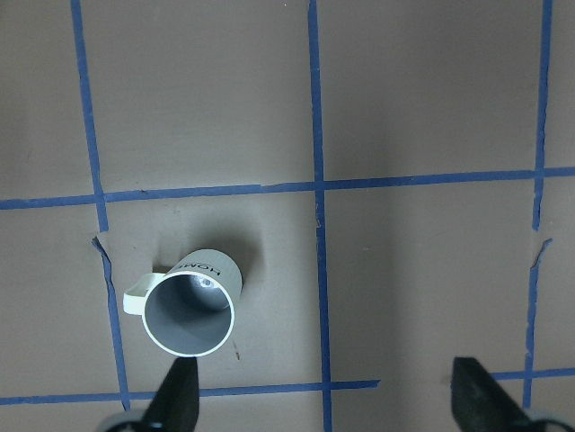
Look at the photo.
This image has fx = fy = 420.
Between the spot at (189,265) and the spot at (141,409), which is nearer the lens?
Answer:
the spot at (189,265)
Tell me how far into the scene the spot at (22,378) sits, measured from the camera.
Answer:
The spot at (22,378) sits about 0.489 meters away.
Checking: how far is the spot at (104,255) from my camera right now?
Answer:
Looks like 0.464 meters.
